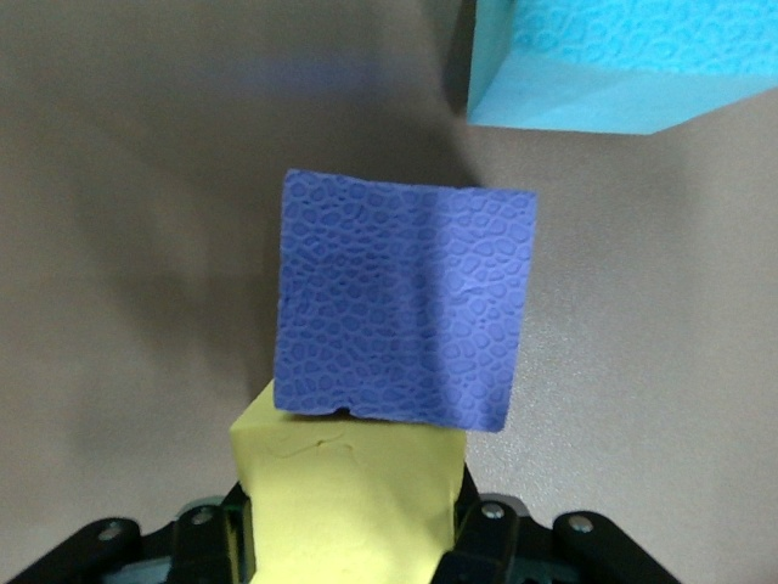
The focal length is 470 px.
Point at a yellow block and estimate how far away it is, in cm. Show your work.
Position in the image: (353, 495)
Endpoints: (241, 483), (460, 483)
Size in pixels = 460 − 241 = 219 px
Real size ≈ 5.7 cm
Depth = focal length × real size ÷ size in pixels = 470 × 5.7 ÷ 219 = 12.2 cm
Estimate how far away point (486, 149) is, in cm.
16.7
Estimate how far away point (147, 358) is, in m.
0.181
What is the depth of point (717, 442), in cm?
17.7
